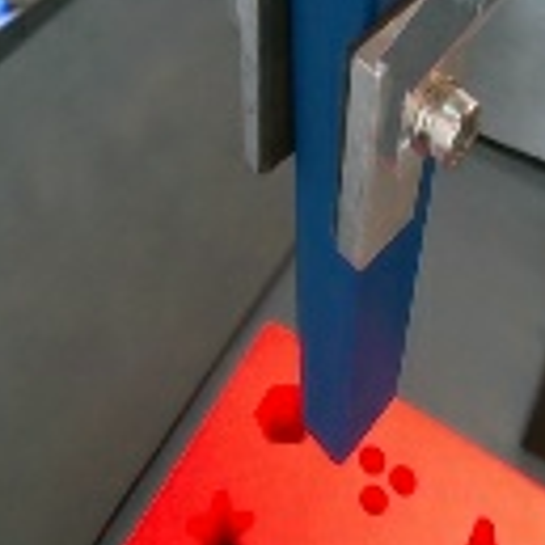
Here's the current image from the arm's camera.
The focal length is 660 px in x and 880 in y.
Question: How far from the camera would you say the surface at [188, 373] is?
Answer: Approx. 471 mm.

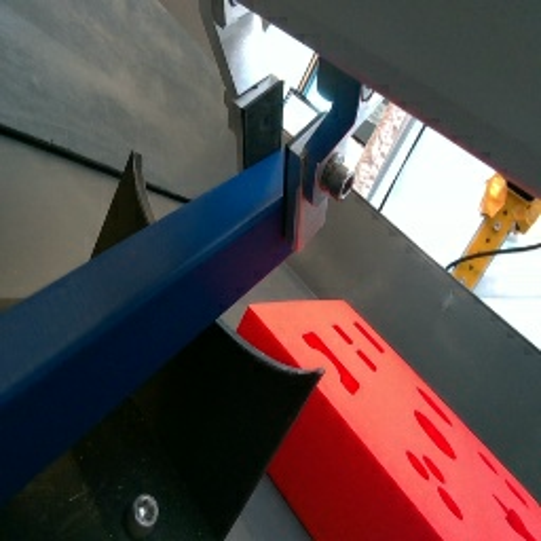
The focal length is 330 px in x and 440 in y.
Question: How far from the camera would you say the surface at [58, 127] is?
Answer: Approx. 300 mm.

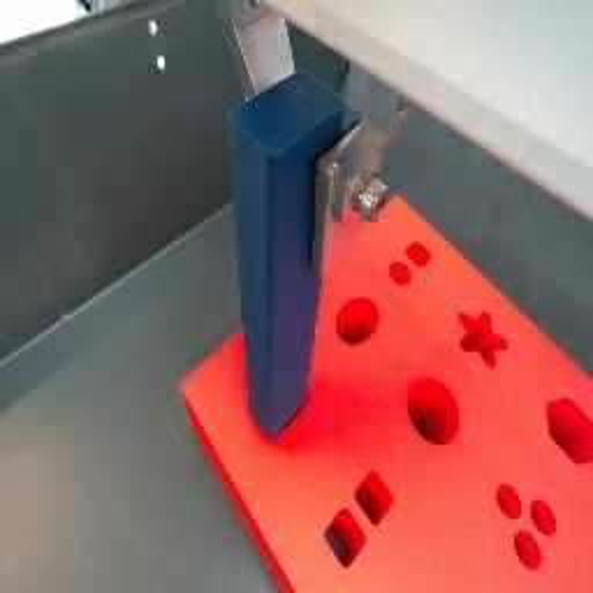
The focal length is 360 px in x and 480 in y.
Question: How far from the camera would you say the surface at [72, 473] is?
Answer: Approx. 251 mm.

